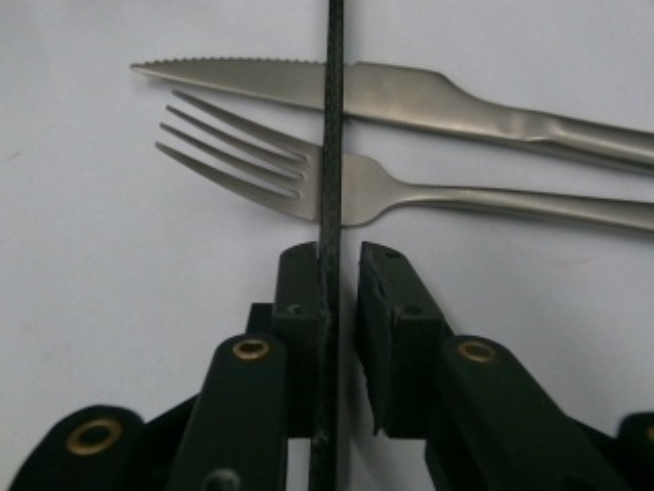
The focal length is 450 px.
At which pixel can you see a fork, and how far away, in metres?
(391, 189), 0.126 metres

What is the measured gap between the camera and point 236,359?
0.063 m

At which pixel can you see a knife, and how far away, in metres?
(434, 97), 0.134 metres

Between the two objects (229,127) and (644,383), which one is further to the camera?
(229,127)

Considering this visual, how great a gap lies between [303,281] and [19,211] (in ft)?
0.341

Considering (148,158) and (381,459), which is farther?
(148,158)

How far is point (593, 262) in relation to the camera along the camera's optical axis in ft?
0.388

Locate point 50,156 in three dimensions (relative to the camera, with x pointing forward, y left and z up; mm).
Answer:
(136, 89, 29)

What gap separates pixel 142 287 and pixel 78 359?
0.082 feet

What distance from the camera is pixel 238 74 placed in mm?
138

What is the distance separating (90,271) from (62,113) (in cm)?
5.9

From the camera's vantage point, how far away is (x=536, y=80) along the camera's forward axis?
0.452 ft

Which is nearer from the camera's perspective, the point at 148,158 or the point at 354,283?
the point at 354,283

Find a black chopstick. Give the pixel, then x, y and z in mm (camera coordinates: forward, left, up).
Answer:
(332,131), at (130, -1, 33)

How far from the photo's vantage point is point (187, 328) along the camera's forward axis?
11.6 cm

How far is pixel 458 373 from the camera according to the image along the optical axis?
0.205 feet

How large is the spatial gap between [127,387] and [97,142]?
0.078m

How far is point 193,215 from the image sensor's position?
0.127 metres

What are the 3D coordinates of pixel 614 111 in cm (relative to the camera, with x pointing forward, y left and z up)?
(13.3, -8.2, 3.8)

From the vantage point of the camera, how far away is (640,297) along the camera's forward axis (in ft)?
0.377
